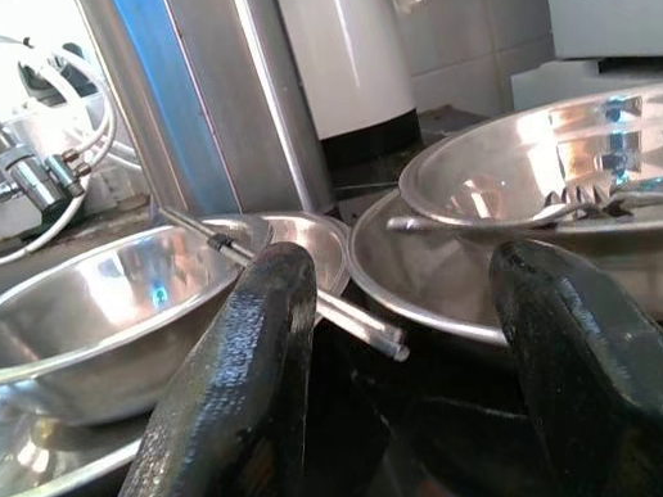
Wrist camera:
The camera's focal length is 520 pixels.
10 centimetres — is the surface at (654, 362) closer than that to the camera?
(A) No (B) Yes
B
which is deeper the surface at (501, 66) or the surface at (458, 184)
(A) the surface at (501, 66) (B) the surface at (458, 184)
A
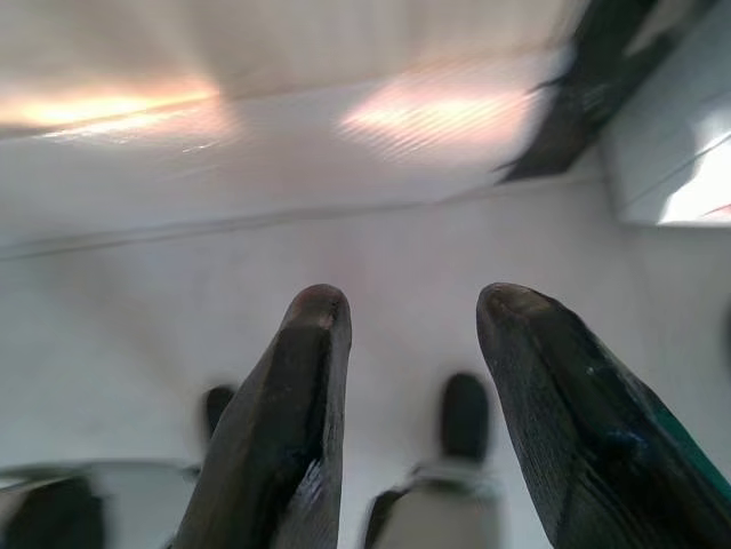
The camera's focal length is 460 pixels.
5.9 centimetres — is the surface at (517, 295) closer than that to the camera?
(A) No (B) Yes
A
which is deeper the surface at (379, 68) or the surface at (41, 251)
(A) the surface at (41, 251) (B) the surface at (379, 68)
A
